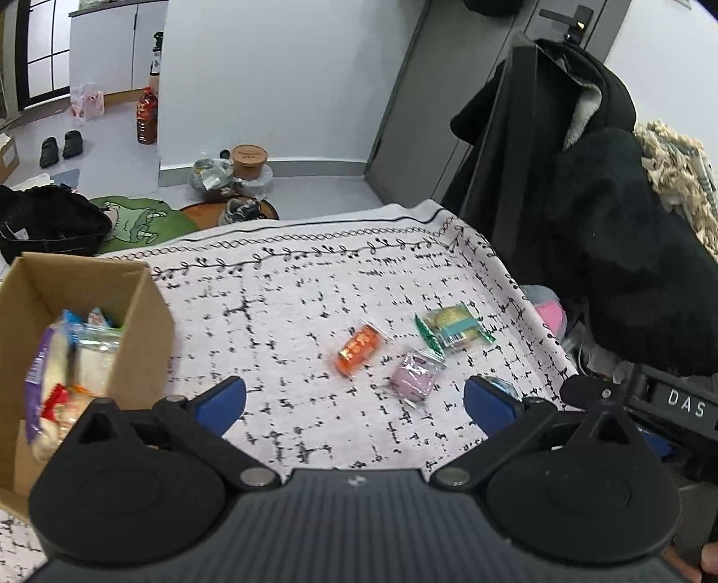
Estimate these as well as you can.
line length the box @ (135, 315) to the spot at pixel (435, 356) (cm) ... 26.3
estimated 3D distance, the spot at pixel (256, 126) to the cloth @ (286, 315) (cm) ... 108.4
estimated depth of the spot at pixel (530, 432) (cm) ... 7.2
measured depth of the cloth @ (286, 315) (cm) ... 32.2
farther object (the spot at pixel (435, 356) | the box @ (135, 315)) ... spot at pixel (435, 356)
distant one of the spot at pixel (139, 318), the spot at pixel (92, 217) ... spot at pixel (92, 217)
